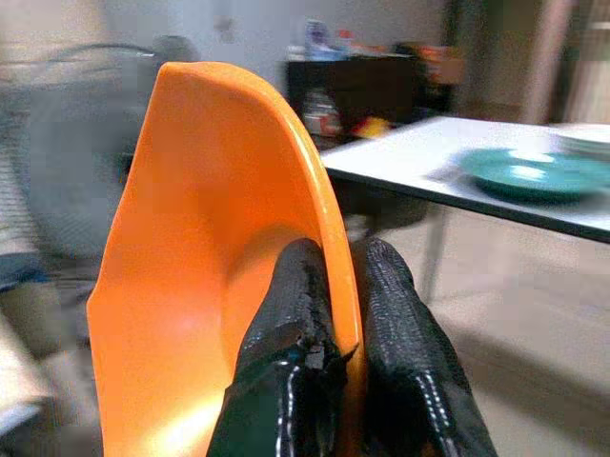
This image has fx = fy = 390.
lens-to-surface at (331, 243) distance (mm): 72
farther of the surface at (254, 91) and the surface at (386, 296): surface at (254, 91)
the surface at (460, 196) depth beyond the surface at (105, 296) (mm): 382
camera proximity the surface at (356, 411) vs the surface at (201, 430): surface at (356, 411)
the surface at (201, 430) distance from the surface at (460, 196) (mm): 512
